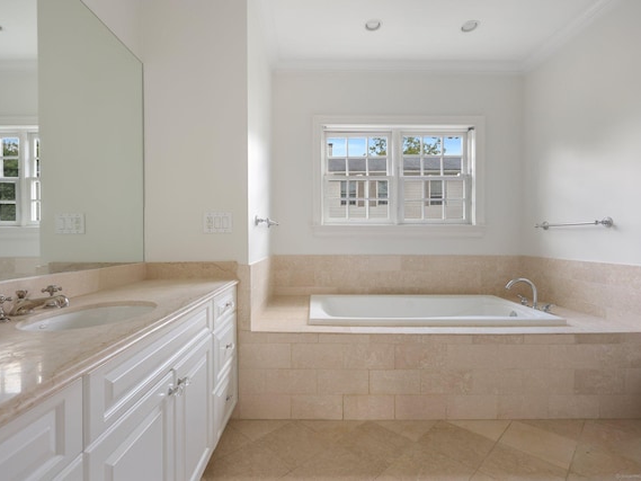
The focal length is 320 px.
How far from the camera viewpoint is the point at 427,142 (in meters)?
3.06

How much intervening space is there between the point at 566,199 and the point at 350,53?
2.11 meters

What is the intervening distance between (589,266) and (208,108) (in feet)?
9.25

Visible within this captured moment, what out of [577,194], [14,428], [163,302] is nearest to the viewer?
[14,428]

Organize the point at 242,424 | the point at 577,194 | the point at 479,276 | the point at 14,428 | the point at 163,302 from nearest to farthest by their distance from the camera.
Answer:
the point at 14,428 → the point at 163,302 → the point at 242,424 → the point at 577,194 → the point at 479,276

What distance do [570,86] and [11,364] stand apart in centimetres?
347

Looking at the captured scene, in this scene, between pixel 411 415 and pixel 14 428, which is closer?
pixel 14 428

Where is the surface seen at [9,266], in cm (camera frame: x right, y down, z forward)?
(-109, 9, 109)

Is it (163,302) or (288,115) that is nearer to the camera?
(163,302)

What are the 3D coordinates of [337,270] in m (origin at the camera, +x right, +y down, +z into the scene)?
(0.15, 0.28, 2.91)

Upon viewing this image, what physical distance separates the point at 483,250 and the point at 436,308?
74 centimetres

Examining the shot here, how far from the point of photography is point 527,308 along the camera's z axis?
2.37 metres

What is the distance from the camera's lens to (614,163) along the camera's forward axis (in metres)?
2.15

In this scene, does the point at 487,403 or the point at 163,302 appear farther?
the point at 487,403

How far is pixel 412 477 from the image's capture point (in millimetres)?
1491

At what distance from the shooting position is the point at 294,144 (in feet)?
9.51

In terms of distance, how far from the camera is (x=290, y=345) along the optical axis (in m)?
1.90

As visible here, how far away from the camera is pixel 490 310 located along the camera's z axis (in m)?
2.68

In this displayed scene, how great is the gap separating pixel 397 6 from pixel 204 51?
135 centimetres

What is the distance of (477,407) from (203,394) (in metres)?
1.57

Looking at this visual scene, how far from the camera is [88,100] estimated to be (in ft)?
5.02

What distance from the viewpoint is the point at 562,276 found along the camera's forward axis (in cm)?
255

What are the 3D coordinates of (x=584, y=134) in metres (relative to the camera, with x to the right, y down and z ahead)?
(1.94, -0.78, 2.38)
